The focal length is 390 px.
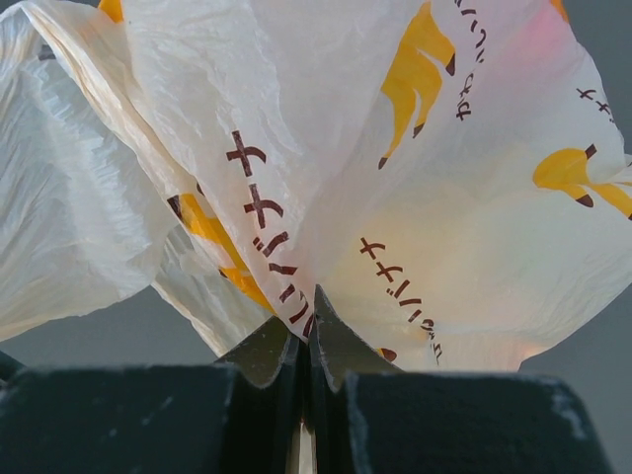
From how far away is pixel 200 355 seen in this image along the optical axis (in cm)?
34.0

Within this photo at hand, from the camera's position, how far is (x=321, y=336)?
0.308 ft

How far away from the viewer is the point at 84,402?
31 mm

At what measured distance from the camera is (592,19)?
0.989 feet

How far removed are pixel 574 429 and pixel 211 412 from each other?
2.9 cm

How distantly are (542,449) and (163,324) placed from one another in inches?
13.86

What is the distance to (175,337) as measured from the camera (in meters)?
0.341

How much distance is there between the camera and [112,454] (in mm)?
29

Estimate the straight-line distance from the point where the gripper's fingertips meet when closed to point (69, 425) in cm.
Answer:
12.0

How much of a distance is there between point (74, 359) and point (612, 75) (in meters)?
0.517

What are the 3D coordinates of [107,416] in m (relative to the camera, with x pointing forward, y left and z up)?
(0.031, 0.017, -0.014)

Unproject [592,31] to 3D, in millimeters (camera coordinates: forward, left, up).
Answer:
(302, -219, 165)

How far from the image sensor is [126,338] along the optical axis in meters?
0.345

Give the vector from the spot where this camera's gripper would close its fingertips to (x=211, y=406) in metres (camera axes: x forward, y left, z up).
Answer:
(-0.118, 0.005, 0.007)

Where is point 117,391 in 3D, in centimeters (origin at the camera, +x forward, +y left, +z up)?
(3.2, 1.7, -1.3)

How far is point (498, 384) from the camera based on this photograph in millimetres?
33

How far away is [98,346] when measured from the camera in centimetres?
34.8

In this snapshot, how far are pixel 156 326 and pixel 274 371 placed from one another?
1.007ft
